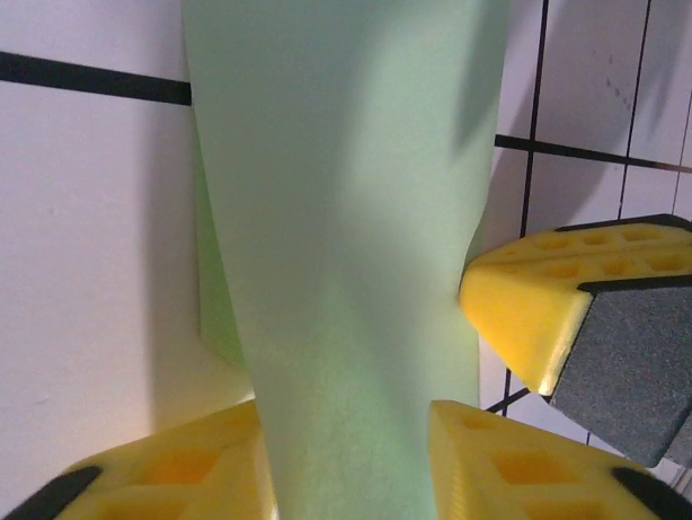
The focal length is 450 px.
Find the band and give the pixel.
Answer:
(348,267)

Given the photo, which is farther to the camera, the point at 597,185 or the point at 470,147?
the point at 597,185

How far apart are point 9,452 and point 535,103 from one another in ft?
0.566

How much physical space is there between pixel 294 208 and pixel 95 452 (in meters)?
0.060

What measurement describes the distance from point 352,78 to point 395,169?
0.084 feet

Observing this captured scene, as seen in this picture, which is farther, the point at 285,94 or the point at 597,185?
the point at 597,185

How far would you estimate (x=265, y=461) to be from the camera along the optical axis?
81 mm

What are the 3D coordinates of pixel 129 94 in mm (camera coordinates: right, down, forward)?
(-36, -27, 73)

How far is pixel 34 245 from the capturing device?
68 mm

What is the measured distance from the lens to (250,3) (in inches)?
3.30

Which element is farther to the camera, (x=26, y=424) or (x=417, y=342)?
(x=417, y=342)

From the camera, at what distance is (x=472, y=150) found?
13.5 cm

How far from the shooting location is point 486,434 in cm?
7.4

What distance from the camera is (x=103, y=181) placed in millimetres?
73

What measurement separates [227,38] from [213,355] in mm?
61

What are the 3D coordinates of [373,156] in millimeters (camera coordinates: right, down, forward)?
(7, -26, 110)

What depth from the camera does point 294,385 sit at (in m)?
0.104

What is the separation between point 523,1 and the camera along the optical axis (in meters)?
0.142
